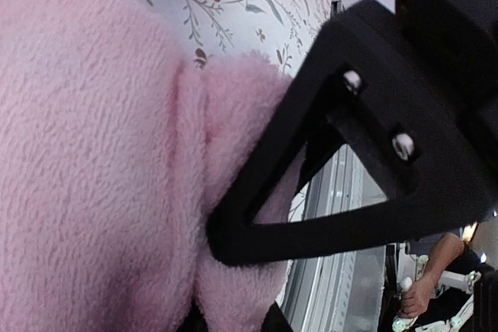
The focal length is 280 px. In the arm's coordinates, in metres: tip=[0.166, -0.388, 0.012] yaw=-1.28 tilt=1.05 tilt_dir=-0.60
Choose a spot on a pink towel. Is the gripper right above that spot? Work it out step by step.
Pink towel: at (109, 144)
Where the gripper would land: (233, 308)
Gap right in the image ≈ -0.049 m
Gap up in the image ≈ 0.053 m
Image right, in the arm's axes = (cos(yaw), sin(yaw)) = (cos(-1.28), sin(-1.28)) = (0.287, -0.958)
Image up, in the arm's axes = (-sin(yaw), cos(yaw)) = (0.958, 0.287)
Move = gap right × image right + gap up × image up = -0.049 × (0.287, -0.958) + 0.053 × (0.958, 0.287) = (0.037, 0.062) m
Target = tip + move = (0.166, -0.388) + (0.037, 0.062) = (0.203, -0.326) m
Distance to move = √(0.037² + 0.062²) = 0.072 m
Lined up (within 0.02 m)? 0.072 ≥ 0.02, so no
